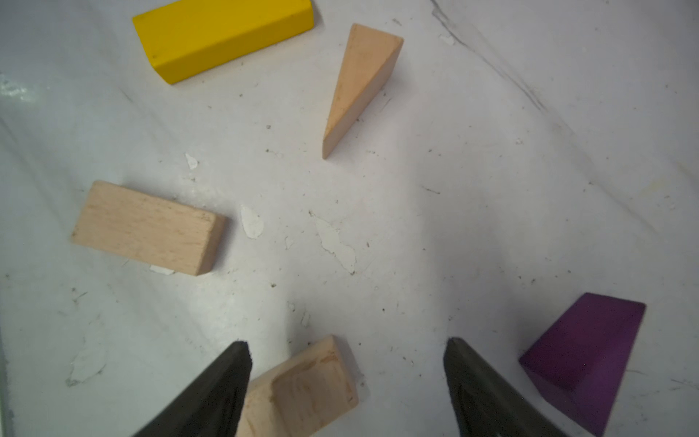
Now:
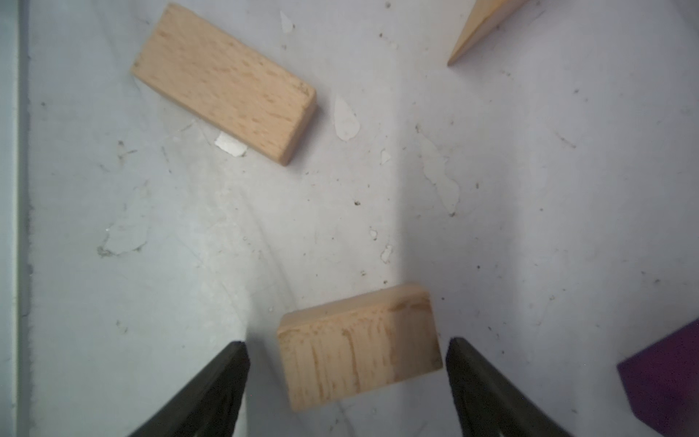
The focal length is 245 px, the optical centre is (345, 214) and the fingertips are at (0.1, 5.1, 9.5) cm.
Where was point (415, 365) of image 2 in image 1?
[335, 408]
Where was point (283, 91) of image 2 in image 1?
[190, 223]
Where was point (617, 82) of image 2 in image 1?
[460, 134]
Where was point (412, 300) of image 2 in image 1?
[320, 356]
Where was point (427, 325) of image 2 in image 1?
[337, 373]
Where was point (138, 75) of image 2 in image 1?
[76, 241]
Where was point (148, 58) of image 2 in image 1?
[82, 227]
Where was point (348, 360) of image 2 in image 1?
[279, 421]
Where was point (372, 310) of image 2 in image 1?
[289, 374]
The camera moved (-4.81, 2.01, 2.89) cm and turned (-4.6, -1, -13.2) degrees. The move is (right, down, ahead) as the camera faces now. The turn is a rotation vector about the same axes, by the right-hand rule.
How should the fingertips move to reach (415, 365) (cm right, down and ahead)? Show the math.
In image 1: (335, 408)
Lens distortion: small
With the camera's turn undone = (335, 408) rotated by (4.6, 1, 13.2) degrees = (300, 371)
Shift in x = 300 - 415 = -115 px
Pixels from centre = 300 - 345 = -45 px
Depth = (focal length * move right - pixels from centre * move ahead) / shift = (245 * (-4.81) - (-45) * 2.89) / (-115) = (-1178.45 - (-130.05)) / (-115) = -1048.4 / (-115) = 9.1 cm
Right of the camera ≈ 2.6 cm
Down from the camera ≈ 5.2 cm
From the fingertips = (right, down, depth) - fingertips = (2.6, 5.2, 9.1) - (0.1, 5.1, 9.5) = (2.5, 0.1, -0.4) cm
Between the fingers? maybe
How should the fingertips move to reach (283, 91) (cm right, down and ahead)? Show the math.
In image 1: (190, 223)
Lens distortion: small
With the camera's turn undone = (190, 223) rotated by (4.6, 1, 13.2) degrees = (199, 169)
Shift in x = 199 - 283 = -84 px
Pixels from centre = 199 - 345 = -146 px
Depth = (focal length * move right - pixels from centre * move ahead) / shift = (245 * (-4.81) - (-146) * 2.89) / (-84) = (-1178.45 - (-421.94)) / (-84) = -756.51 / (-84) = 9.0 cm
Right of the camera ≈ -2.3 cm
Down from the camera ≈ -4.2 cm
From the fingertips = (right, down, depth) - fingertips = (-2.3, -4.2, 9.0) - (0.1, 5.1, 9.5) = (-2.4, -9.3, -0.5) cm
Between the fingers? no
